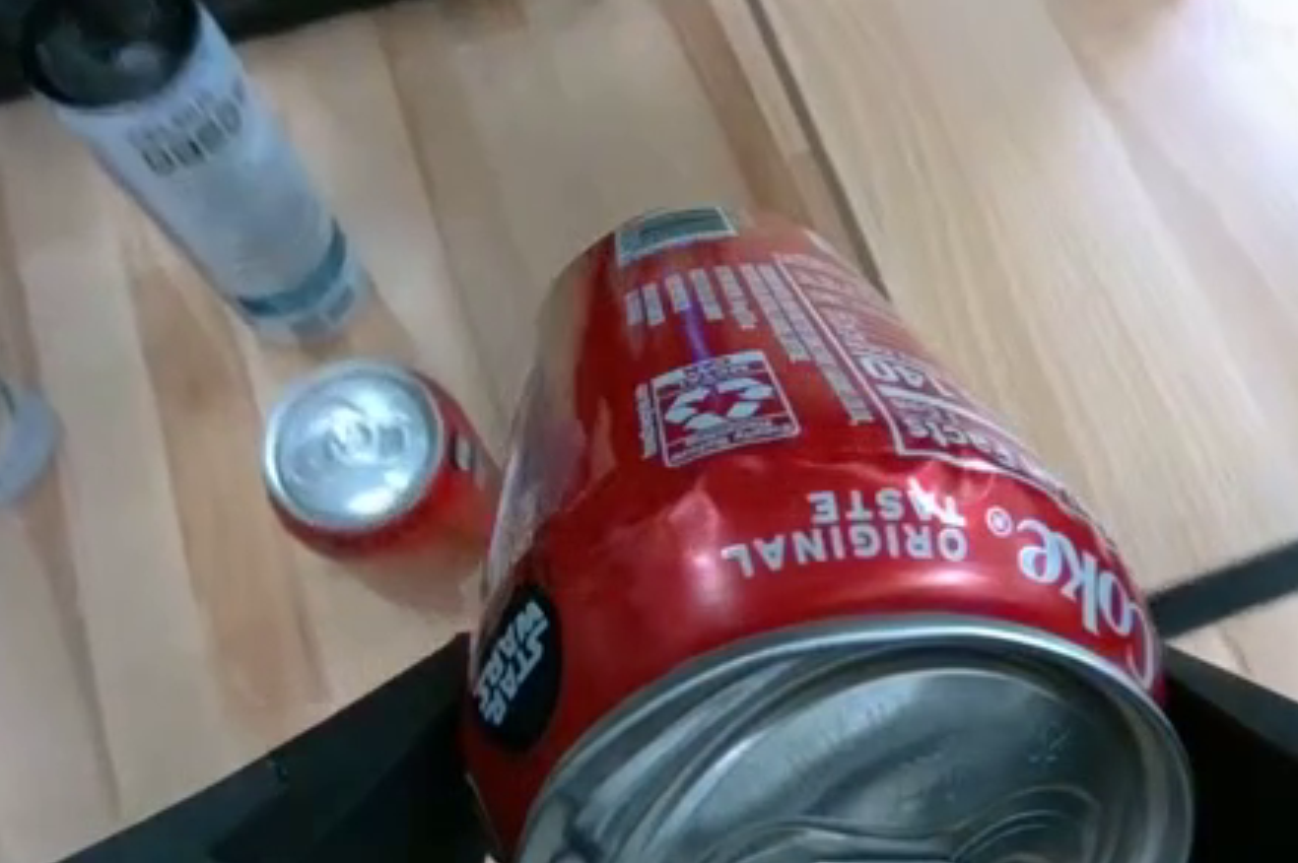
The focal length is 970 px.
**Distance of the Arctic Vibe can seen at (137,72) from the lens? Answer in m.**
0.284

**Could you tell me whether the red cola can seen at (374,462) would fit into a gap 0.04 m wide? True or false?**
false

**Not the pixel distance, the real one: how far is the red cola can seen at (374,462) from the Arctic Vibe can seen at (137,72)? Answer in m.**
0.137

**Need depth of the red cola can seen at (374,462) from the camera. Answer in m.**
0.285

